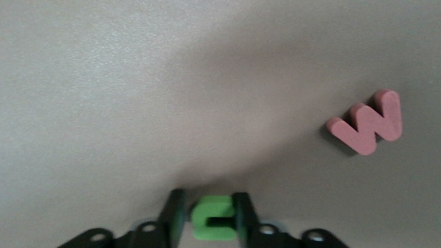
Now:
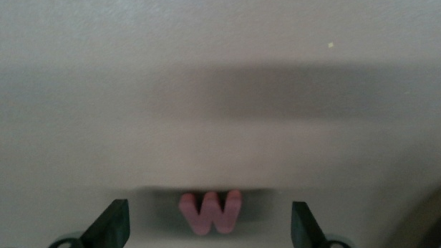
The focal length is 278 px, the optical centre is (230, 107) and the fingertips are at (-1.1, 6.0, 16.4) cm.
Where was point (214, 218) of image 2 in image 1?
[376, 128]
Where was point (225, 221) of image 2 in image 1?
[389, 124]
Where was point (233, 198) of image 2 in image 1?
[385, 93]
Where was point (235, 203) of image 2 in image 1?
[391, 96]
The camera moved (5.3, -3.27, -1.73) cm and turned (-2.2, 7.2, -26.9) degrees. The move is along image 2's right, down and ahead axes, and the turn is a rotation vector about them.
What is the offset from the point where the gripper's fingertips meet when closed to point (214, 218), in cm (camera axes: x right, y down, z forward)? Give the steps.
In image 1: (376, 128)
Lens distortion: small
Corrected for the turn = (376, 128) rotated by (2.2, -7.2, 26.9) degrees = (313, 169)
Parallax in x = 313 - 214 = 99 px
Pixels from centre = 313 - 230 = 83 px
Depth = (focal length * move right - pixels from centre * move ahead) / parallax = (278 * 5.3 - 83 * (-1.73)) / 99 = (1473.4 - (-143.59)) / 99 = 1616.99 / 99 = 16.3 cm
Right of the camera = (x - centre x) * depth / focal length = (214 - 230) * 16.3 / 278 = -0.9 cm
Down from the camera = (y - centre y) * depth / focal length = (218 - 107) * 16.3 / 278 = 6.5 cm
From the fingertips = (right, down, depth) - fingertips = (-0.9, 6.5, 16.3) - (-1.1, 6.0, 16.4) = (0.2, 0.5, -0.1) cm
Between the fingers? yes
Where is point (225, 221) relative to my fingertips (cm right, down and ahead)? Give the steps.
In image 1: (389, 124)
Lens distortion: small
Corrected for the turn = (389, 124) rotated by (2.2, -7.2, 26.9) degrees = (325, 171)
Parallax in x = 325 - 225 = 100 px
Pixels from centre = 325 - 230 = 95 px
Depth = (focal length * move right - pixels from centre * move ahead) / parallax = (278 * 5.3 - 95 * (-1.73)) / 100 = (1473.4 - (-164.35)) / 100 = 1637.75 / 100 = 16.4 cm
Right of the camera = (x - centre x) * depth / focal length = (225 - 230) * 16.4 / 278 = -0.3 cm
Down from the camera = (y - centre y) * depth / focal length = (221 - 107) * 16.4 / 278 = 6.7 cm
From the fingertips = (right, down, depth) - fingertips = (-0.3, 6.7, 16.4) - (-1.1, 6.0, 16.4) = (0.8, 0.7, 0.0) cm
Between the fingers? yes
